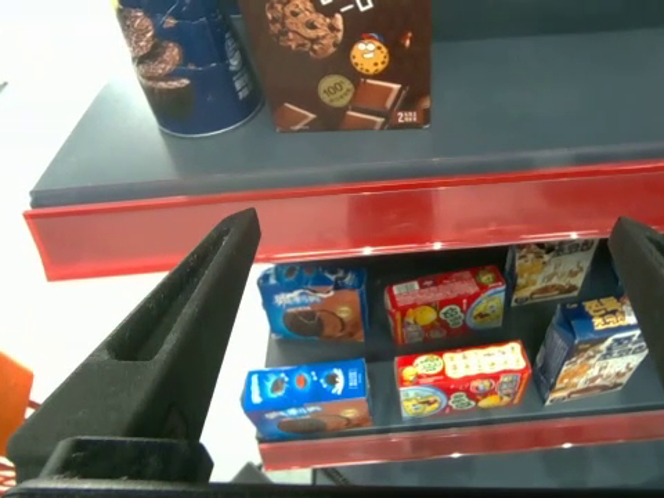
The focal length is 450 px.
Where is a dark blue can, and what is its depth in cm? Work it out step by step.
Location: (184, 57)
Edge pixels: (139, 76), (238, 43)
Span in pixels = sqrt((238 - 139)^2 + (76 - 43)^2) = 104 px
True span ≈ 5.6 cm
Distance from the camera = focal length * true span / span in pixels = 450 * 5.6 / 104 = 24.2 cm
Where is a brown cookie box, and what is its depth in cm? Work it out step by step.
Location: (336, 62)
Edge pixels: (256, 66), (430, 66)
Span in pixels = 430 - 256 = 174 px
True span ≈ 8.9 cm
Distance from the camera = focal length * true span / span in pixels = 450 * 8.9 / 174 = 23.0 cm
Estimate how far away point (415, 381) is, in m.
0.479
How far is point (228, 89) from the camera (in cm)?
25.0
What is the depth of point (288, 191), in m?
0.234
